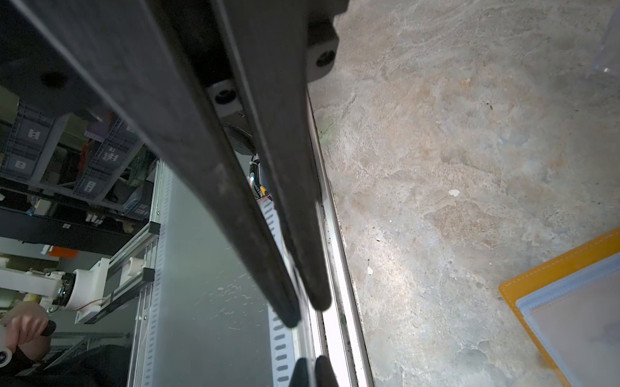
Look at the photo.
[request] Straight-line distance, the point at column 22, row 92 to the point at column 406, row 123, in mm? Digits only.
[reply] 320
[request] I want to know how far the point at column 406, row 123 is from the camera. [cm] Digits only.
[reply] 32.7
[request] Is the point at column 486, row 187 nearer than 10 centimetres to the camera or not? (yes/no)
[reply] no
